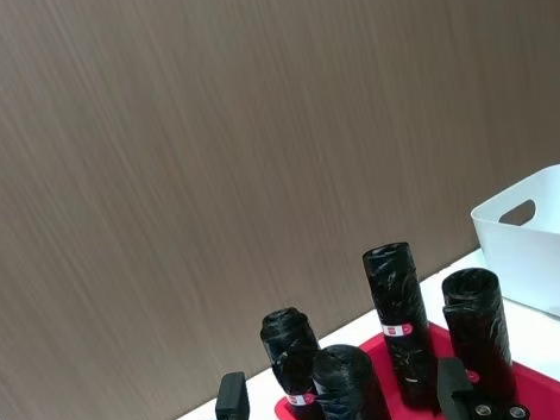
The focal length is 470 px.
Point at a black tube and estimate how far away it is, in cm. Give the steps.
Location: (390, 269)
Opposite edges: (384, 245), (424, 407)
Size in the image = √((424 − 384)² + (407 − 245)²) = 167 px
Real size ≈ 16.2 cm
Distance = focal length × real size ÷ size in the image = 470 × 16.2 ÷ 167 = 45.6 cm
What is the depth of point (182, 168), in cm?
51.8
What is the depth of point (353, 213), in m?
0.628
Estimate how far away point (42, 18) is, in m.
0.436
